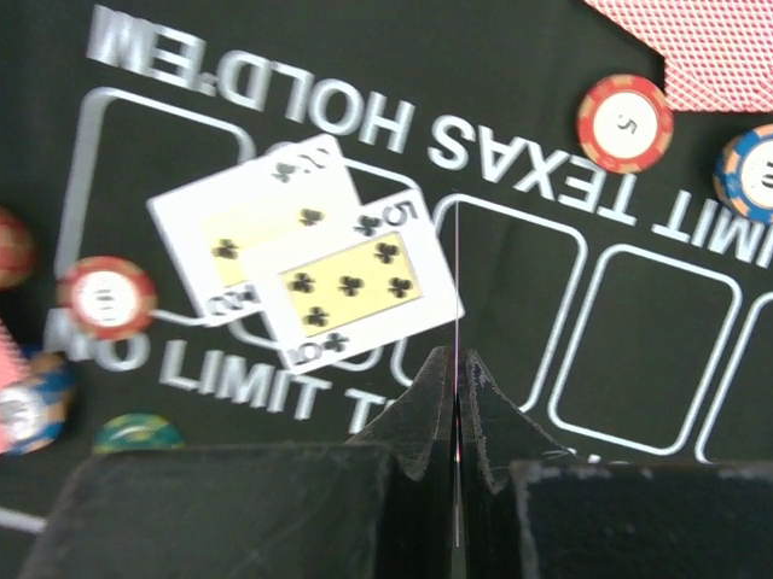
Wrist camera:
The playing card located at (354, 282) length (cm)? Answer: 8.8
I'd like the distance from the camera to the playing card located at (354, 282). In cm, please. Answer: 24.3
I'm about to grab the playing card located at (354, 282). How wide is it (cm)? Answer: 6.0
